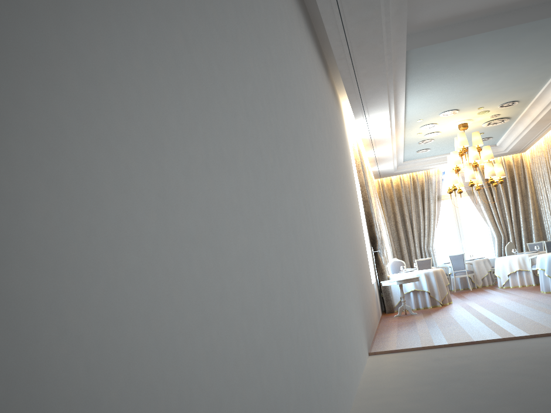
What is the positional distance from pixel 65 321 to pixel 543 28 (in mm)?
8801

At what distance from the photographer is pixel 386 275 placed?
12.1m

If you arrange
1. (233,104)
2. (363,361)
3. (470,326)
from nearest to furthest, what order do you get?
1. (233,104)
2. (363,361)
3. (470,326)

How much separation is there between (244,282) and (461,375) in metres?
3.82

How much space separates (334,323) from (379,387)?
117 centimetres

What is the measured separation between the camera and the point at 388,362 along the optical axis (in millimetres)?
6263

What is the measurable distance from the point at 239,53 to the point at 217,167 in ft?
3.09

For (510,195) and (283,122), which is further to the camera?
(510,195)

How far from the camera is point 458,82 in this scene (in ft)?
32.5

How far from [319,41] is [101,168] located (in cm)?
712

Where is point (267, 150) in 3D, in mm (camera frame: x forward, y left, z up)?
(2978, 45, 322)

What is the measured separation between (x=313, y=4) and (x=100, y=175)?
20.2 feet

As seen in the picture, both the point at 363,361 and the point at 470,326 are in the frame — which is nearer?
the point at 363,361

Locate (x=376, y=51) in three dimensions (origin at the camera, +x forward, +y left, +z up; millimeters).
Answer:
(7242, -1395, 2155)

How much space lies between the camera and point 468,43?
810 centimetres

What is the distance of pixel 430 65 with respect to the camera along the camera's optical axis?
29.0 feet

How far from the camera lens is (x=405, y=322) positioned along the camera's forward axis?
9677 millimetres

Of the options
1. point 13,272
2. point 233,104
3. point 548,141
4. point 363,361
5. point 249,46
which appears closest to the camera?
point 13,272

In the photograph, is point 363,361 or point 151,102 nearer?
point 151,102

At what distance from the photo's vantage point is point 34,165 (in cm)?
97

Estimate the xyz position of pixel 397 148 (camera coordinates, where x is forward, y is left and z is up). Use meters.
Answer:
(14.62, -3.43, 1.63)

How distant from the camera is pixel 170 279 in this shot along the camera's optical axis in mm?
1453

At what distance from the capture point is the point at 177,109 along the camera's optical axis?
67.9 inches
